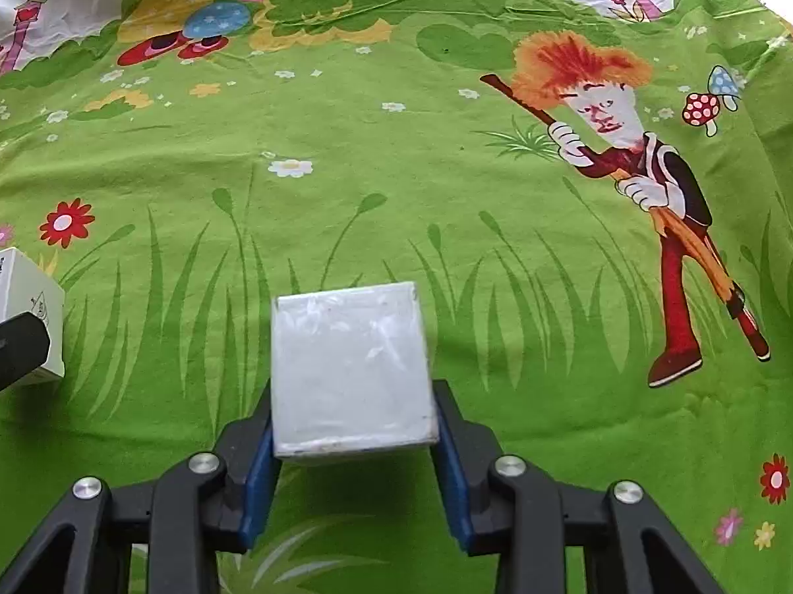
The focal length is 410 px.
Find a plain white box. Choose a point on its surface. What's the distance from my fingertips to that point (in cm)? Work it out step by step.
Where the fingertips would meet: pixel (363, 393), depth ≈ 12.9 cm
Plain white box: pixel (351, 373), depth ≈ 9.7 cm
Ahead = object depth - fingertip depth = 9.7 - 12.9 = -3.2 cm
Right of the fingertips ≈ -0.3 cm
Down from the fingertips ≈ -1.4 cm
Total distance = √(ahead² + right² + down²) = √((-3.2)² + (-0.3)² + (-1.4)²) = 3.5 cm
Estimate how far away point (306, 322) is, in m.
0.10
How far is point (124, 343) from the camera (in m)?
0.14
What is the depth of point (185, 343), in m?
0.14
